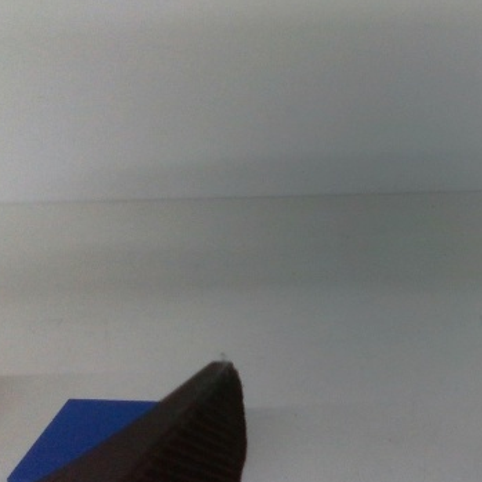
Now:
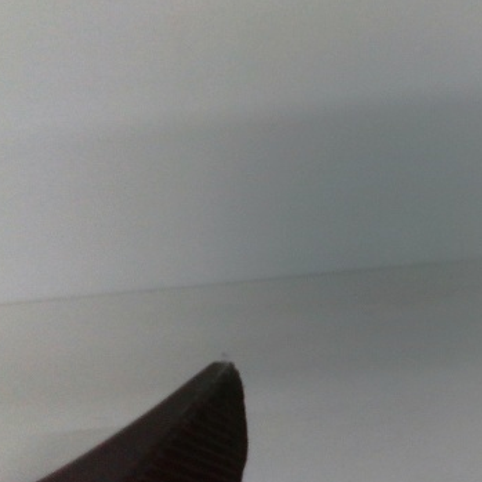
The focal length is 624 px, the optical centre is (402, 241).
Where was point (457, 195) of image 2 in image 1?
[443, 119]
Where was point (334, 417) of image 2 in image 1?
[303, 327]
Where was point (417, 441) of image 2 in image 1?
[388, 351]
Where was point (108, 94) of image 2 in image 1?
out of view
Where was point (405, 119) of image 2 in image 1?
[393, 32]
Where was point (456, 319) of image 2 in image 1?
[435, 242]
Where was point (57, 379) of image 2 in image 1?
[10, 279]
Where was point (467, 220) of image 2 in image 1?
[452, 146]
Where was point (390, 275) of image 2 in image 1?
[368, 198]
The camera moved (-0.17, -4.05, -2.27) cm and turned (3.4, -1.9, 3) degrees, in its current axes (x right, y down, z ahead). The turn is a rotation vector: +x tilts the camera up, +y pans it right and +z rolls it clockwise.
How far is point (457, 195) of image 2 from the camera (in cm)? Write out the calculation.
In image 1: (443, 119)
Lens distortion: small
Without the rotation = (443, 119) rotated by (-3.4, 1.9, -3) degrees = (458, 154)
Parallax in y = 154 − 195 = -41 px
Pixels from centre = 154 − 241 = -87 px
Depth = (focal length × move down − pixels from centre × move ahead) ÷ parallax = (624 × (-4.05) − (-87) × (-2.27)) ÷ (-41) = (-2527.2 − 197.49) ÷ (-41) = -2724.69 ÷ (-41) = 66.5 cm
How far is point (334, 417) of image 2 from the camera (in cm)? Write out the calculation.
In image 1: (303, 327)
Lens distortion: small
Without the rotation = (303, 327) rotated by (-3.4, 1.9, -3) degrees = (329, 369)
Parallax in y = 369 − 417 = -48 px
Pixels from centre = 369 − 241 = 128 px
Depth = (focal length × move down − pixels from centre × move ahead) ÷ parallax = (624 × (-4.05) − 128 × (-2.27)) ÷ (-48) = (-2527.2 − (-290.56)) ÷ (-48) = -2236.64 ÷ (-48) = 46.6 cm
